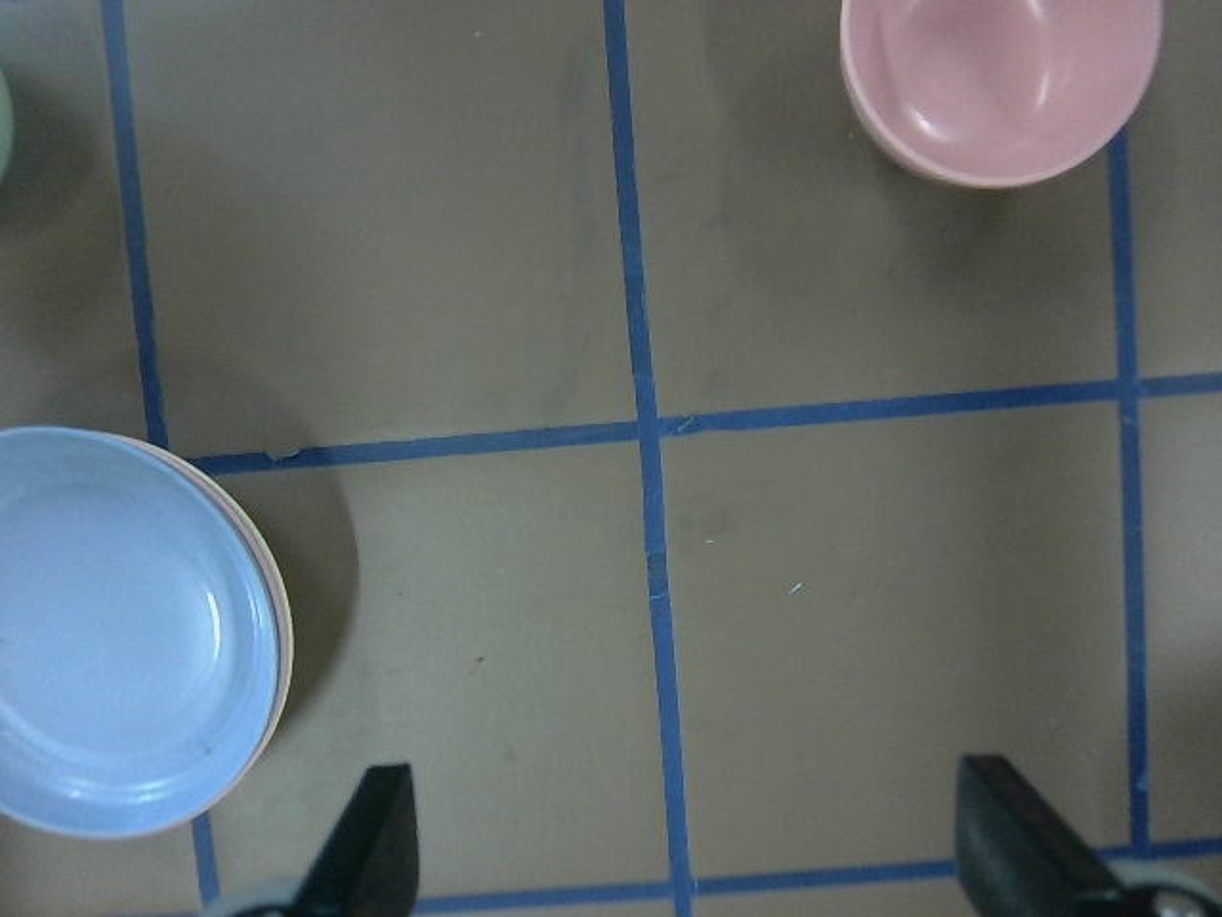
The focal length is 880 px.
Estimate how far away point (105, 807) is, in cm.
44.3
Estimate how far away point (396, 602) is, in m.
0.450
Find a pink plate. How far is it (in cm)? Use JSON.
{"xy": [986, 94], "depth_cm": 42.1}
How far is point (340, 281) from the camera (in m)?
0.439
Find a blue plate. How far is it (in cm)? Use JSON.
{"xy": [138, 616], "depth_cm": 44.7}
